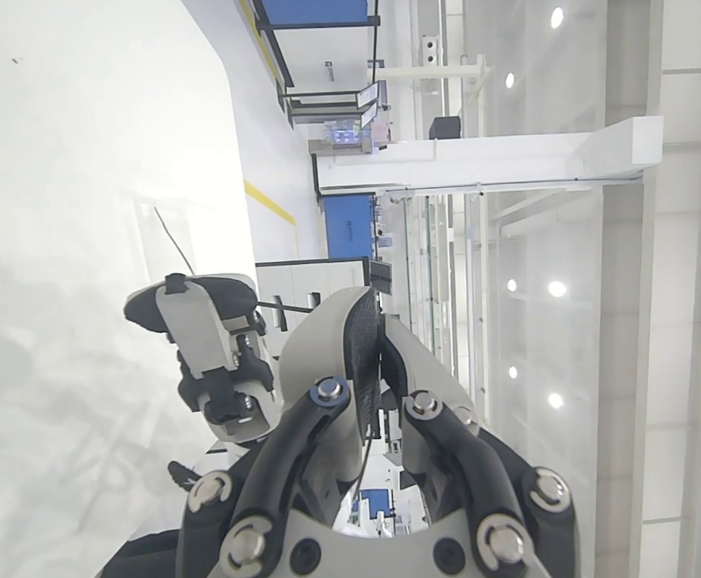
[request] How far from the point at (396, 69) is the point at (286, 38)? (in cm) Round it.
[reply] Looks like 163 cm.
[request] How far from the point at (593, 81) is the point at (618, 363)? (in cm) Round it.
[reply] Looks like 247 cm.
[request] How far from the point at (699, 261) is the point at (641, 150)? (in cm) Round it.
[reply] Looks like 94 cm.
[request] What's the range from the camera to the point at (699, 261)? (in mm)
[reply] 2309 mm.
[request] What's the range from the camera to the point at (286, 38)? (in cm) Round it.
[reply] Roughly 294 cm.
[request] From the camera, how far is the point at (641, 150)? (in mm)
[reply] It's roughly 2343 mm from the lens.
